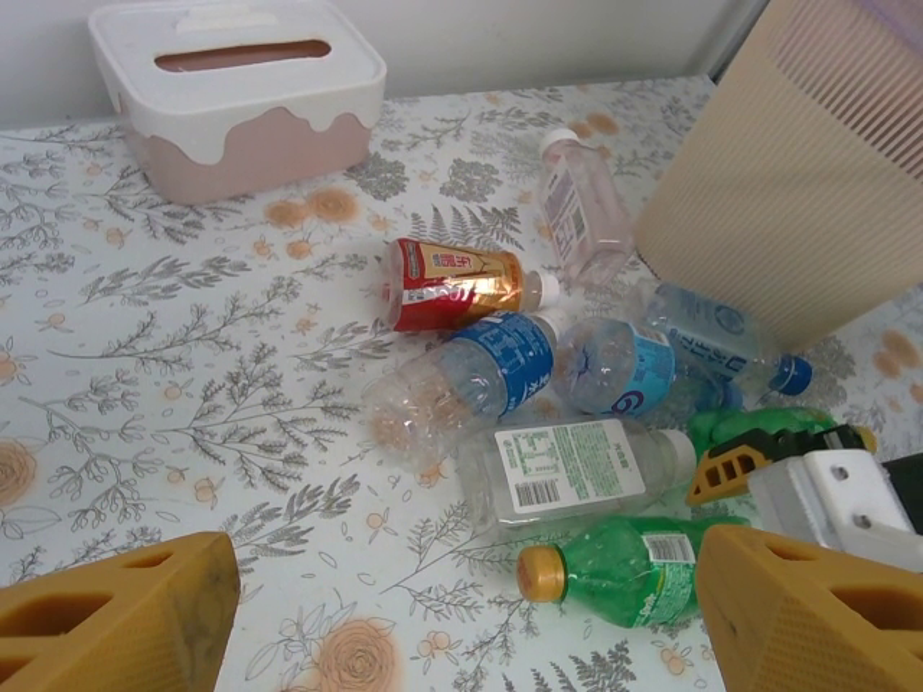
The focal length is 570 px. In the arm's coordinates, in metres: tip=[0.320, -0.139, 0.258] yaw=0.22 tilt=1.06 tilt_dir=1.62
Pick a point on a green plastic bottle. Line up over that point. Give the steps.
Green plastic bottle: pixel (626, 568)
Spot straight below the gripper: (338, 672)
Offset right in the picture ≈ 0.148 m
Offset up in the picture ≈ 0.048 m
Picture right, in the arm's axes = (cos(yaw), sin(yaw)) = (cos(0.22), sin(0.22)) = (0.976, 0.218)
Picture up, in the arm's axes = (-sin(yaw), cos(yaw)) = (-0.218, 0.976)
Move = offset right × picture right + offset up × picture up = 0.148 × (0.976, 0.218) + 0.048 × (-0.218, 0.976) = (0.134, 0.079) m
Goal = tip + move = (0.320, -0.139) + (0.134, 0.079) = (0.454, -0.060) m
Length of the move = √(0.134² + 0.079²) = 0.156 m
Lined up already (within 0.02 m)? 0.156 ≥ 0.02, so no
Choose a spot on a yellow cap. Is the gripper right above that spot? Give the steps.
Yellow cap: pixel (540, 568)
Spot straight below the gripper: (338, 672)
Offset right in the picture ≈ 0.100 m
Offset up in the picture ≈ 0.048 m
Picture right, in the arm's axes = (cos(yaw), sin(yaw)) = (cos(0.22), sin(0.22)) = (0.976, 0.218)
Picture up, in the arm's axes = (-sin(yaw), cos(yaw)) = (-0.218, 0.976)
Move = offset right × picture right + offset up × picture up = 0.100 × (0.976, 0.218) + 0.048 × (-0.218, 0.976) = (0.087, 0.069) m
Goal = tip + move = (0.320, -0.139) + (0.087, 0.069) = (0.407, -0.070) m
Length of the move = √(0.087² + 0.069²) = 0.111 m
Lined up (within 0.02 m)? 0.111 ≥ 0.02, so no
